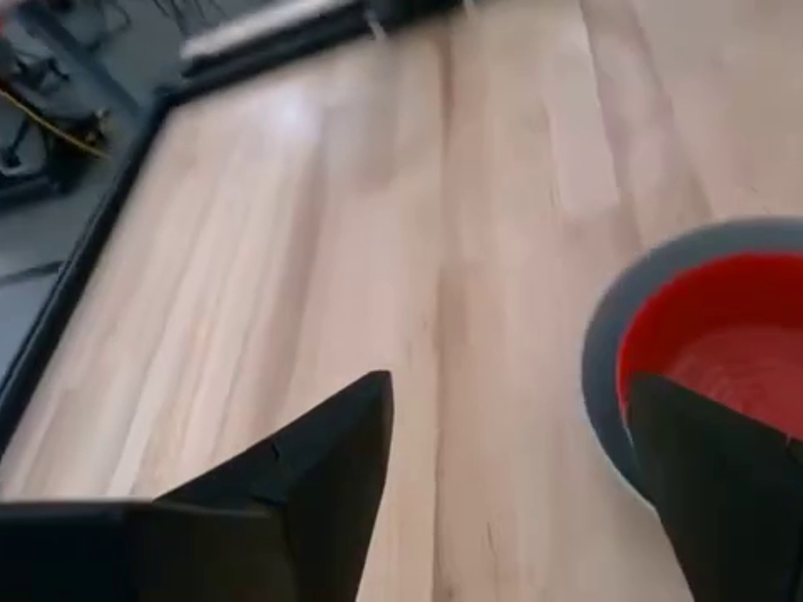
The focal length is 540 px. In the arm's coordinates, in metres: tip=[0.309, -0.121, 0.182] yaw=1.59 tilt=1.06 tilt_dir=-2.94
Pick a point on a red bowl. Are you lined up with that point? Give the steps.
Red bowl: pixel (795, 368)
Spot straight below the gripper: (610, 592)
Error right in the image ~ 0.096 m
Error up in the image ~ 0.074 m
Image right, in the arm's axes = (cos(yaw), sin(yaw)) = (cos(1.59), sin(1.59)) = (-0.019, 1.000)
Image up, in the arm's axes = (-sin(yaw), cos(yaw)) = (-1.000, -0.019)
Move = error right * image right + error up * image up = 0.096 * (-0.019, 1.000) + 0.074 * (-1.000, -0.019) = (-0.076, 0.095) m
Goal = tip + move = (0.309, -0.121) + (-0.076, 0.095) = (0.233, -0.026) m
Length of the move = sqrt((-0.076)**2 + 0.095**2) = 0.122 m
Lined up (within 0.02 m)? 0.122 >= 0.02, so no
